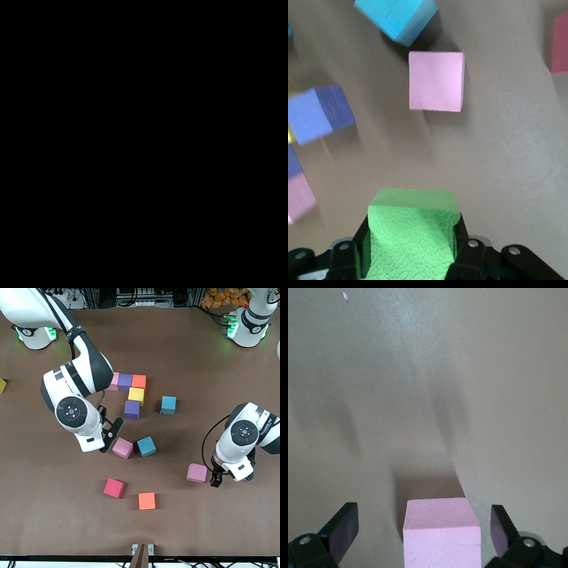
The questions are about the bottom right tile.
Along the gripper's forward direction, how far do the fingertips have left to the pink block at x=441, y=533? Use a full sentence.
The fingertips would draw level with the pink block at x=441, y=533 after a forward move of 0.6 cm.

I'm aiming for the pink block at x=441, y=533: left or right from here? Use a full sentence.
To reach the pink block at x=441, y=533, the hand has to go right.

